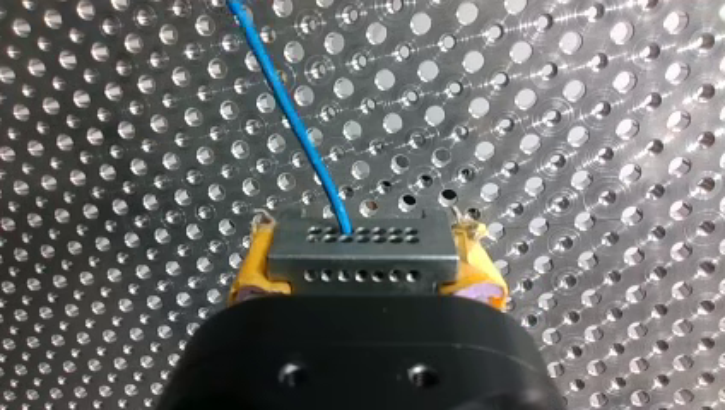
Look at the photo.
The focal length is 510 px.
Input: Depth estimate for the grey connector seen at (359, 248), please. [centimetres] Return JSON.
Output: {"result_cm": 11.5}
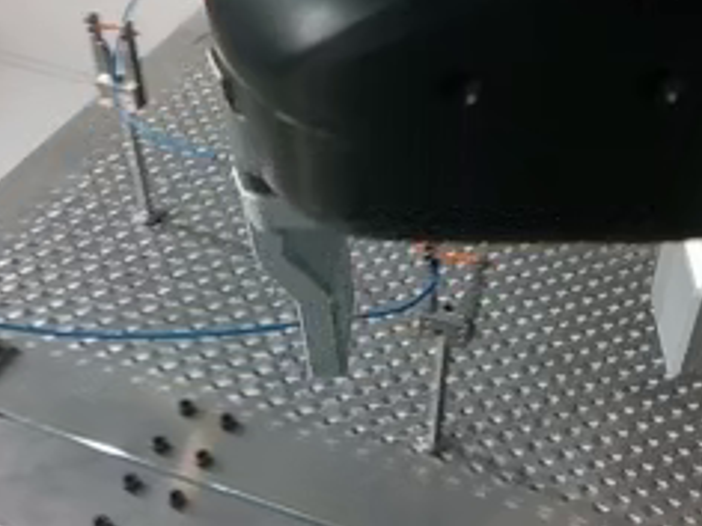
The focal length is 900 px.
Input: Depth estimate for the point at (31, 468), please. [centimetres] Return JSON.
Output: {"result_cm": 56.2}
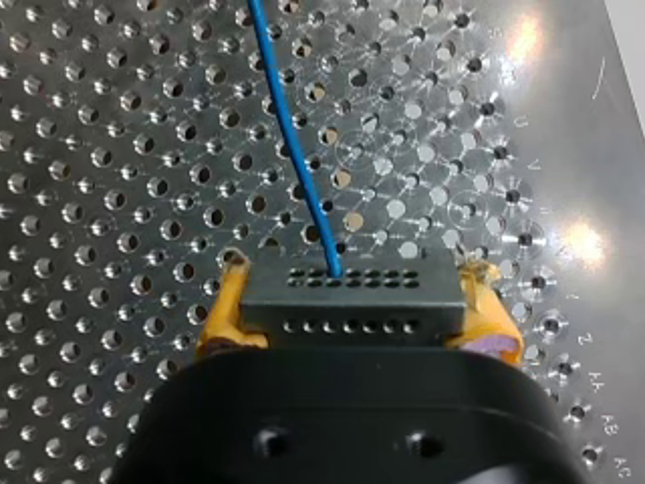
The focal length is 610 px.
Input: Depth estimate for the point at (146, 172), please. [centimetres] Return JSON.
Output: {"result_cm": 28.8}
